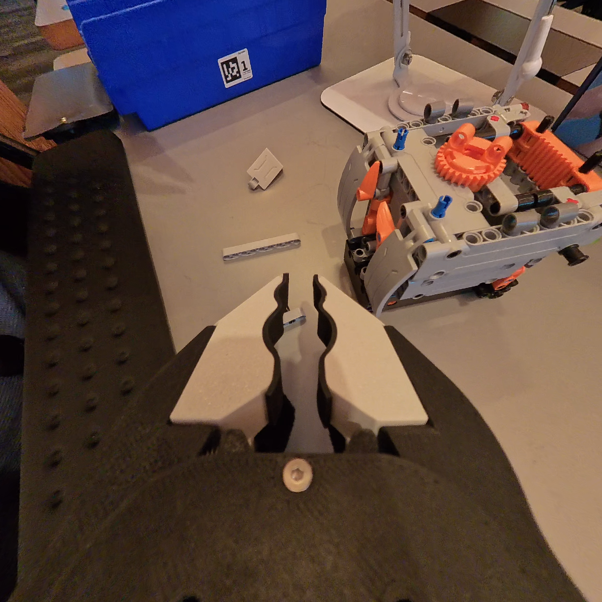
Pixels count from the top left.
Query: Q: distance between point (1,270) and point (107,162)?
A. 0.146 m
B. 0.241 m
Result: A. 0.146 m
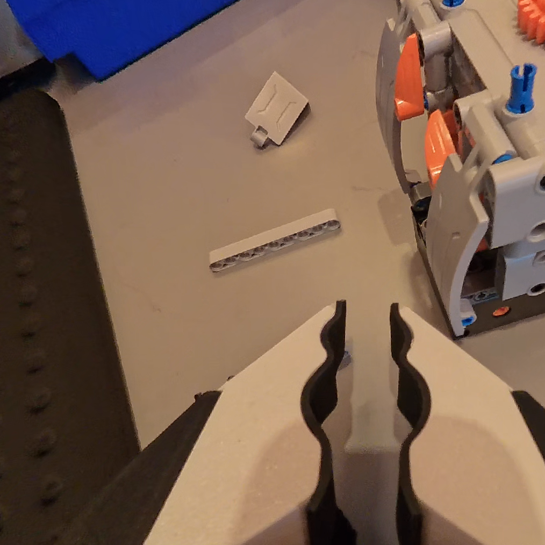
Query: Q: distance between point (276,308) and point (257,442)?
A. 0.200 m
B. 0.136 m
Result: B. 0.136 m
